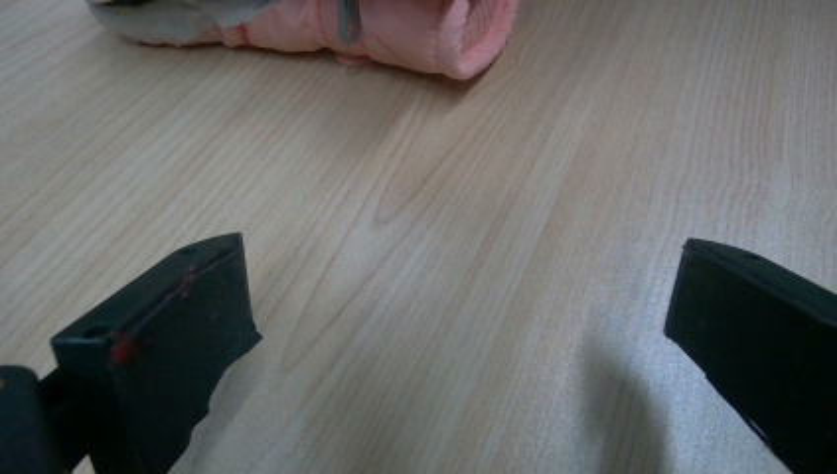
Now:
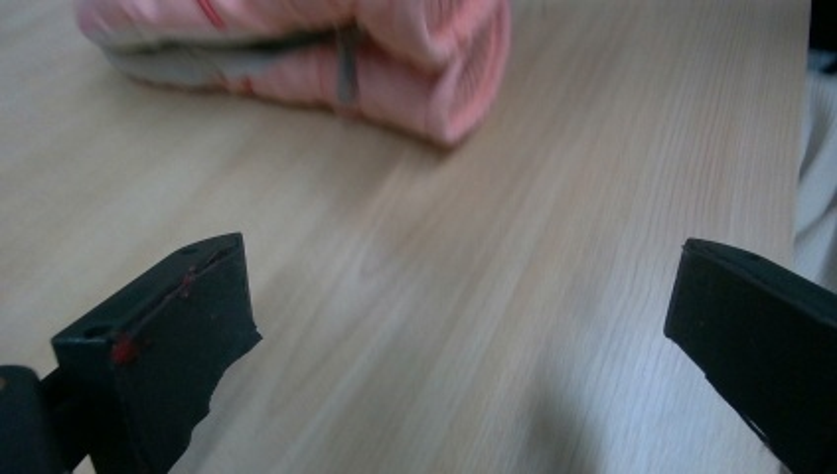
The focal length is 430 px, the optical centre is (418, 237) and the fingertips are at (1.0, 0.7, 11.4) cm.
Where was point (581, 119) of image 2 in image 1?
[607, 47]
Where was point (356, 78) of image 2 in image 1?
[358, 12]
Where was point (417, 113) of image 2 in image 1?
[427, 45]
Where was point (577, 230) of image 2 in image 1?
[608, 165]
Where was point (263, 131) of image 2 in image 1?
[263, 83]
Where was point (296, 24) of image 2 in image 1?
out of view
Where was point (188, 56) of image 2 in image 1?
[179, 7]
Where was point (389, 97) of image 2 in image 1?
[396, 30]
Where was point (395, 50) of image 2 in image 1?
out of view
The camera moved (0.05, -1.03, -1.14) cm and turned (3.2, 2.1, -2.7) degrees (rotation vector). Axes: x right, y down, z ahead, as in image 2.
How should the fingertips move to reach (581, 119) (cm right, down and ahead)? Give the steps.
In image 1: (607, 47)
Lens distortion: small
With the camera's turn undone = (607, 47) rotated by (-3.2, -2.1, 2.7) degrees = (592, 86)
Disparity in y = 86 - 119 = -33 px
Pixels from centre = 86 - 237 = -151 px
Depth = (focal length * move down - pixels from centre * move ahead) / disparity = (430 * (-1.03) - (-151) * (-1.14)) / (-33) = (-442.9 - 172.14) / (-33) = -615.04 / (-33) = 18.6 cm
Right of the camera = (x - centre x) * depth / focal length = (581 - 418) * 18.6 / 430 = 7.1 cm
Down from the camera = (y - centre y) * depth / focal length = (119 - 237) * 18.6 / 430 = -5.1 cm
From the fingertips = (right, down, depth) - fingertips = (7.1, -5.1, 18.6) - (1.0, 0.7, 11.4) = (6.1, -5.8, 7.2) cm
Between the fingers? no
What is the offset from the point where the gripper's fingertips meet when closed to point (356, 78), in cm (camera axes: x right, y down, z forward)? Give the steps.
In image 1: (358, 12)
Lens distortion: small
With the camera's turn undone = (358, 12) rotated by (-3.2, -2.1, 2.7) degrees = (354, 38)
Disparity in y = 38 - 78 = -40 px
Pixels from centre = 38 - 237 = -199 px
Depth = (focal length * move down - pixels from centre * move ahead) / disparity = (430 * (-1.03) - (-199) * (-1.14)) / (-40) = (-442.9 - 226.86) / (-40) = -669.76 / (-40) = 16.7 cm
Right of the camera = (x - centre x) * depth / focal length = (356 - 418) * 16.7 / 430 = -2.4 cm
Down from the camera = (y - centre y) * depth / focal length = (78 - 237) * 16.7 / 430 = -6.2 cm
From the fingertips = (right, down, depth) - fingertips = (-2.4, -6.2, 16.7) - (1.0, 0.7, 11.4) = (-3.4, -6.9, 5.3) cm
Between the fingers? no
